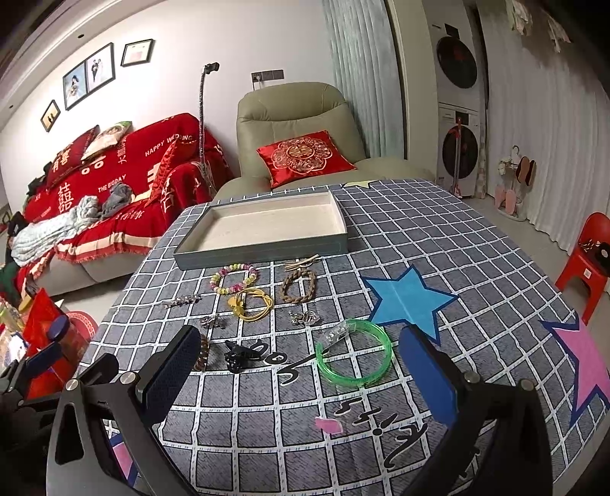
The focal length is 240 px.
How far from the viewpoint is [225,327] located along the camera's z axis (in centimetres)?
26.4

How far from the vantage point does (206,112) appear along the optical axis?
4.890 feet

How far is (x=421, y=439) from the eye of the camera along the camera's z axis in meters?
0.129

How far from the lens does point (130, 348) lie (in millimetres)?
244

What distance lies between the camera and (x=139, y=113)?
52.48 inches

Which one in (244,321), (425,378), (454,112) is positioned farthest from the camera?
(454,112)

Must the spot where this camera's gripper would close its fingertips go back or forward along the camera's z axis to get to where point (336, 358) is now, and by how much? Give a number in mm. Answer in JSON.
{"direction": "forward", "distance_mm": 85}

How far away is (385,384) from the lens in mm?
182

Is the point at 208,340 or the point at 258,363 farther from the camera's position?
the point at 208,340

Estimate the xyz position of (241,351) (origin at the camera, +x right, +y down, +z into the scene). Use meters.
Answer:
(-0.057, 0.090, 0.216)

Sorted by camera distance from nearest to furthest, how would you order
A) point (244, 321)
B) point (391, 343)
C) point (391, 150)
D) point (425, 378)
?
point (425, 378)
point (391, 343)
point (244, 321)
point (391, 150)

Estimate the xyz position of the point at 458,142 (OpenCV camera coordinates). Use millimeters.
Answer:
(1140, -843, 1231)

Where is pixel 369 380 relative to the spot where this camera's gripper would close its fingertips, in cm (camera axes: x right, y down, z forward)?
(6.1, 6.9, 5.1)

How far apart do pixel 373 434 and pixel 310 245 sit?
263mm

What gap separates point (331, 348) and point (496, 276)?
0.906ft

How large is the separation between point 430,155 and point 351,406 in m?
1.543

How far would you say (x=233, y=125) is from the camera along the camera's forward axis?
159.4cm

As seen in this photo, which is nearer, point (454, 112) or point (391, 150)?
point (391, 150)

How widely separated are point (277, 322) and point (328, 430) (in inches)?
5.40

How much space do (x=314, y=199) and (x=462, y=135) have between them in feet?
6.095

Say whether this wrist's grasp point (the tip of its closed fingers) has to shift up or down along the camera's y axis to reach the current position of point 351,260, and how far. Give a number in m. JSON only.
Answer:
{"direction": "up", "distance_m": 0.037}

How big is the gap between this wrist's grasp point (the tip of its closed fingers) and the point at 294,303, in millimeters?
155

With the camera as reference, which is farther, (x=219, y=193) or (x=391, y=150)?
(x=391, y=150)

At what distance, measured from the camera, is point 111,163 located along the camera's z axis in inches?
49.66

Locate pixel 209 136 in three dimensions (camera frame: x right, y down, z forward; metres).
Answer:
(-0.668, -0.926, 1.484)

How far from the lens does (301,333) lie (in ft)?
0.809

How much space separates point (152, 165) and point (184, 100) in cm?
60.9
